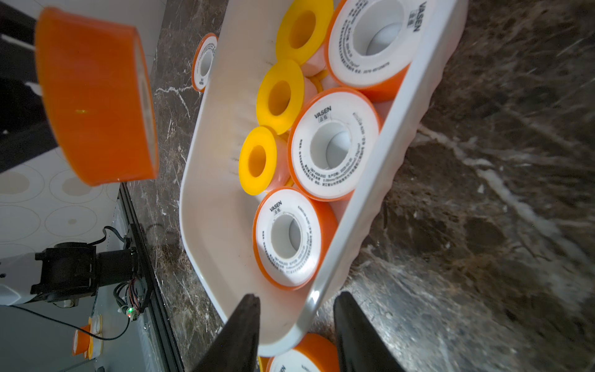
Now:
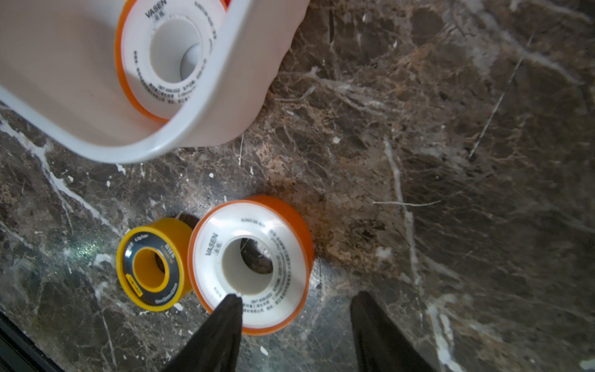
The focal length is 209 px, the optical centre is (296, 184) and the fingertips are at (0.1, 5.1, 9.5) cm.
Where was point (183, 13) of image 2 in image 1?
[291, 212]
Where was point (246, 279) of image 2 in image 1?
out of view
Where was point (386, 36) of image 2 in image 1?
[438, 236]
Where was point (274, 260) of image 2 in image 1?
out of view
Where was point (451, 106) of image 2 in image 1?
[524, 331]
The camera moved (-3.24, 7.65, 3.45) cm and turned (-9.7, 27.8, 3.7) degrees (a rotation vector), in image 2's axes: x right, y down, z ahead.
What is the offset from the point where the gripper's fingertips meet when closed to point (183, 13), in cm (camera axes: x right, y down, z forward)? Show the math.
In image 1: (291, 212)
Lens distortion: small, but non-square pixels can throw off triangulation
Depth by eye ≈ 10.8 cm
Right of the camera ≈ -5.9 cm
Down from the camera ≈ -8.3 cm
From the fingertips = (right, down, depth) - fingertips = (-5.9, -8.3, 10.8) - (0.1, 5.1, 9.5) = (-6.0, -13.4, 1.3) cm
Between the fingers? no
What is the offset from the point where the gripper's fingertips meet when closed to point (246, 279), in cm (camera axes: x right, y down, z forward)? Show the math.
In image 1: out of view, so can't triangulate
Depth by eye ≈ 12.9 cm
Right of the camera ≈ -3.1 cm
Down from the camera ≈ 5.5 cm
From the fingertips = (right, down, depth) - fingertips = (-3.1, 5.5, 12.9) - (0.1, 5.1, 9.5) = (-3.2, 0.4, 3.4) cm
Between the fingers? no
